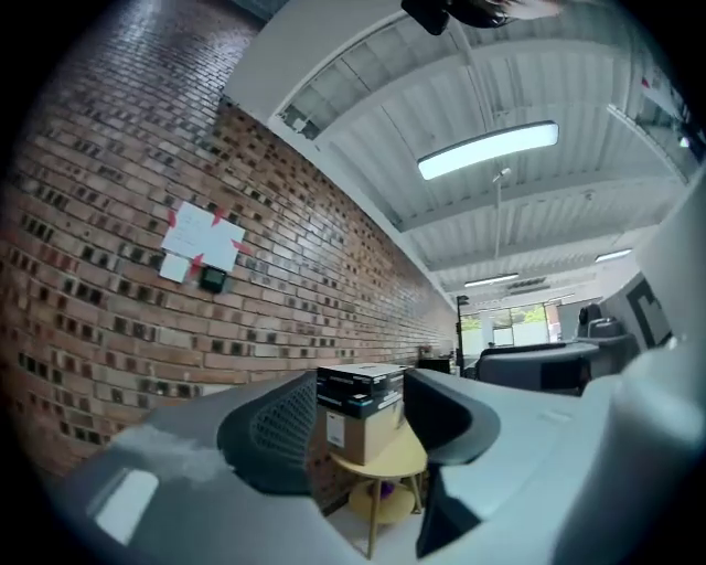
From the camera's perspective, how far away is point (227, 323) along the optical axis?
550 millimetres

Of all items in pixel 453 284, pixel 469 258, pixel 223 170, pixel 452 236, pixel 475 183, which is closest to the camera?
pixel 223 170

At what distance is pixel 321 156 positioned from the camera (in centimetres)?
114.7

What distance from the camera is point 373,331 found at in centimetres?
130.9

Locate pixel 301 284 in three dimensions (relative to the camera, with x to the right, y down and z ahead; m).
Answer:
(-0.302, -0.025, 0.863)

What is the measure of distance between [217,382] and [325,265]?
814 mm

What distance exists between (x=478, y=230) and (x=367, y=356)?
97.46 inches

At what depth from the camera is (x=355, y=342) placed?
111.8cm

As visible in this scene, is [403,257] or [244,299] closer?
[244,299]

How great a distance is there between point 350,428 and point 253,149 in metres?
1.478

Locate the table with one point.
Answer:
[388, 457]

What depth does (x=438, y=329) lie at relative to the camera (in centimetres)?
302.1

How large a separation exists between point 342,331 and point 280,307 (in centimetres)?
43.5

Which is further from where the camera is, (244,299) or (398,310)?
(398,310)

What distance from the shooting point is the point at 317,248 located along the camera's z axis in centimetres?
98.7

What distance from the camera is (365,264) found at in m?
1.385

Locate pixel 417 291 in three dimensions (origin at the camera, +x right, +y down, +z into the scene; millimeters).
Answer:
(845, 43, 2329)

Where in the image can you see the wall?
(100, 320)

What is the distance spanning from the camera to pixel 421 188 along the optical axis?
166.9cm
